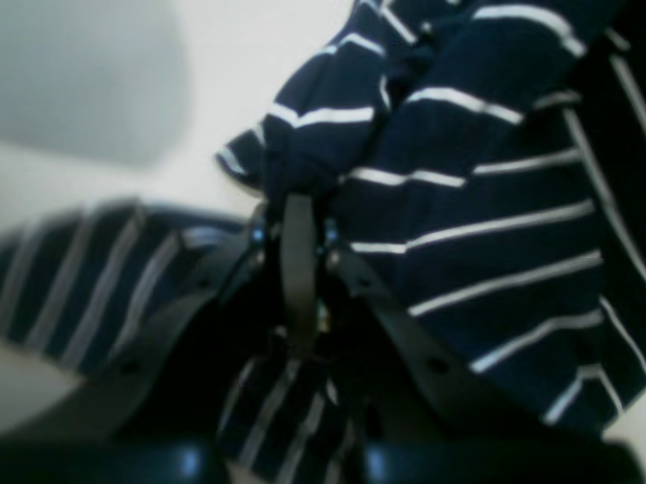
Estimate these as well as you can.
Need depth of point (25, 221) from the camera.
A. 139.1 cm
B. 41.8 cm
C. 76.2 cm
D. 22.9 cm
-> D. 22.9 cm
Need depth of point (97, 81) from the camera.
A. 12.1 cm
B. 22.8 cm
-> B. 22.8 cm
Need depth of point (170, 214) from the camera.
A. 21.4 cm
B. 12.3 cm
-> A. 21.4 cm
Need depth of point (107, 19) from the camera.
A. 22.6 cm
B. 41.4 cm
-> A. 22.6 cm
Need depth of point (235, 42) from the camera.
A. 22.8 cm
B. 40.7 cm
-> A. 22.8 cm
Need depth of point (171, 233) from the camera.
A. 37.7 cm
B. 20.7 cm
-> B. 20.7 cm
